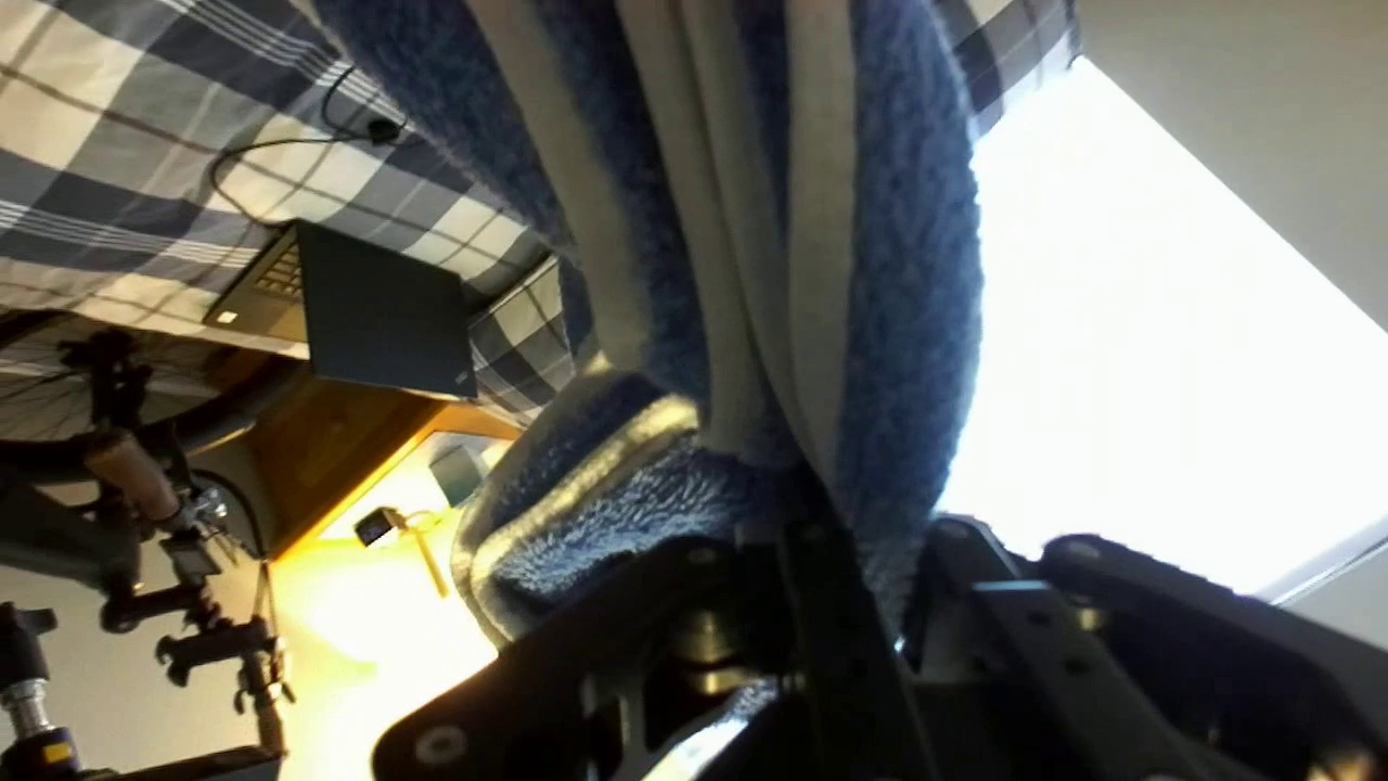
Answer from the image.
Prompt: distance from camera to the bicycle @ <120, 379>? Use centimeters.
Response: 122.7 cm

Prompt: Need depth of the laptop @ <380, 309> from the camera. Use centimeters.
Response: 121.5 cm

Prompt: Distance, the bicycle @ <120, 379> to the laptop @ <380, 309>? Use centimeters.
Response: 41.8 cm

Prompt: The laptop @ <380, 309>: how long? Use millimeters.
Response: 368 mm

